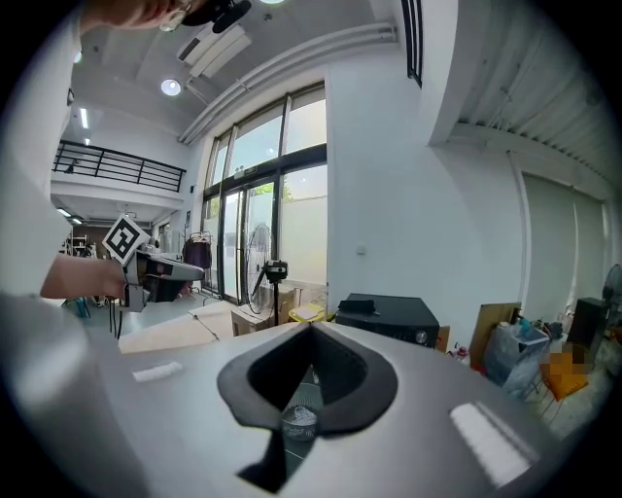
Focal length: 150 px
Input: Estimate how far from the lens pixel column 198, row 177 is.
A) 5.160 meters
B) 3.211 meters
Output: B) 3.211 meters
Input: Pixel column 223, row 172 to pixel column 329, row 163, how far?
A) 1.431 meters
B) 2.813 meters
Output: B) 2.813 meters
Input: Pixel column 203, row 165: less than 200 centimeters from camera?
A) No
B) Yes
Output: A) No
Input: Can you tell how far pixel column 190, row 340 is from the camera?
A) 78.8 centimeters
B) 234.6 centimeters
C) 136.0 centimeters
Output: C) 136.0 centimeters
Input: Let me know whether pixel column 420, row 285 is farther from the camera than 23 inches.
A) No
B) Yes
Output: B) Yes
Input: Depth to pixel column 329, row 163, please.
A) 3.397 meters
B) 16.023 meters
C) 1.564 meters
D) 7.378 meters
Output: C) 1.564 meters
